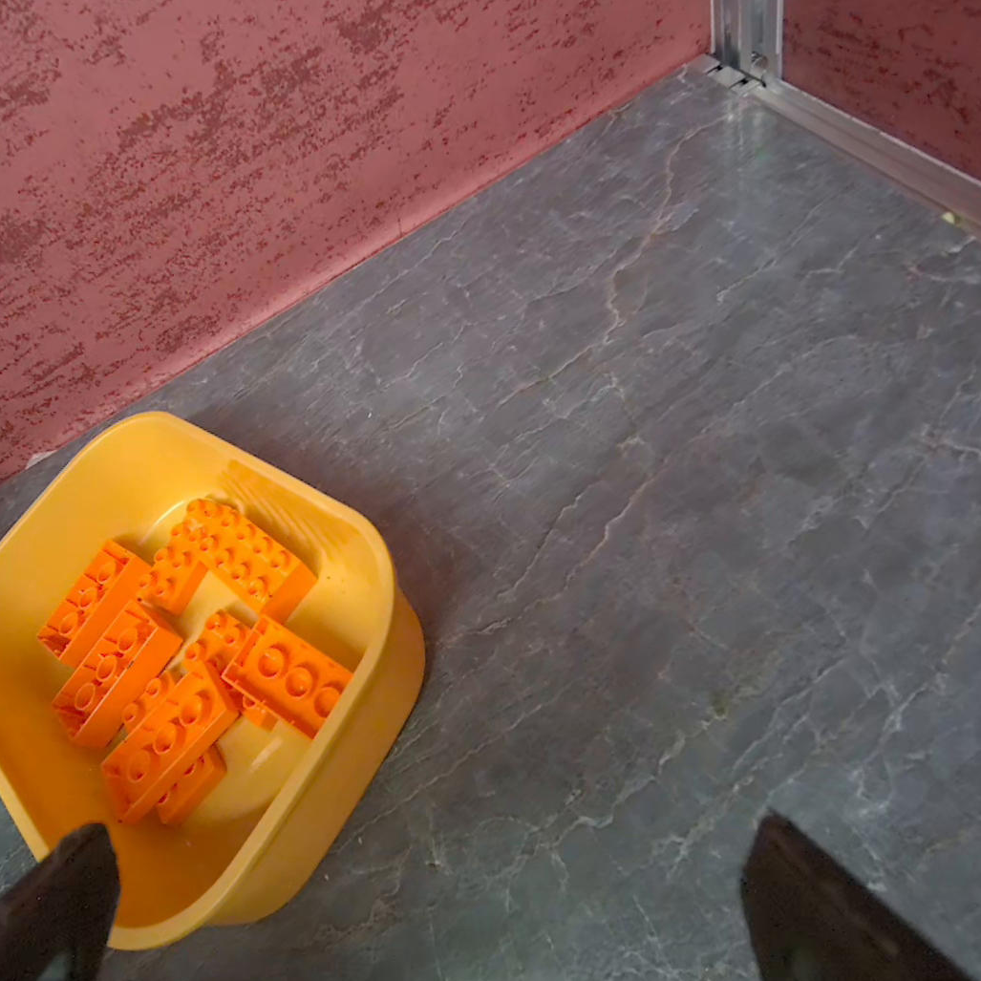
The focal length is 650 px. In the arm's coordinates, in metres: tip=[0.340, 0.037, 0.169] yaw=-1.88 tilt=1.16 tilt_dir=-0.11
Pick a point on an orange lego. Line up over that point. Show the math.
Orange lego: pixel (284, 675)
Going straight down, the gripper lands at: (621, 946)
Offset right in the picture: about -0.124 m
Offset up in the picture: about 0.098 m
Picture right, in the arm's axes = (cos(yaw), sin(yaw)) = (cos(-1.88), sin(-1.88)) = (-0.304, -0.953)
Picture up, in the arm's axes = (-sin(yaw), cos(yaw)) = (0.953, -0.304)
Move = offset right * picture right + offset up * picture up = -0.124 * (-0.304, -0.953) + 0.098 * (0.953, -0.304) = (0.131, 0.088) m
Target = tip + move = (0.340, 0.037) + (0.131, 0.088) = (0.471, 0.125) m
Distance to move = sqrt(0.131^2 + 0.088^2) = 0.158 m
Lined up to begin with (within 0.02 m)? 0.158 >= 0.02, so no
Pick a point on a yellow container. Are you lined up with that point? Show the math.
Yellow container: pixel (309, 791)
Going straight down, the gripper lands at: (621, 946)
Offset right in the picture: about -0.085 m
Offset up in the picture: about 0.041 m
Picture right, in the arm's axes = (cos(yaw), sin(yaw)) = (cos(-1.88), sin(-1.88)) = (-0.304, -0.953)
Picture up, in the arm's axes = (-sin(yaw), cos(yaw)) = (0.953, -0.304)
Move = offset right * picture right + offset up * picture up = -0.085 * (-0.304, -0.953) + 0.041 * (0.953, -0.304) = (0.065, 0.069) m
Target = tip + move = (0.340, 0.037) + (0.065, 0.069) = (0.405, 0.106) m
Distance to move = sqrt(0.065^2 + 0.069^2) = 0.095 m
Lined up (within 0.02 m)? 0.095 >= 0.02, so no
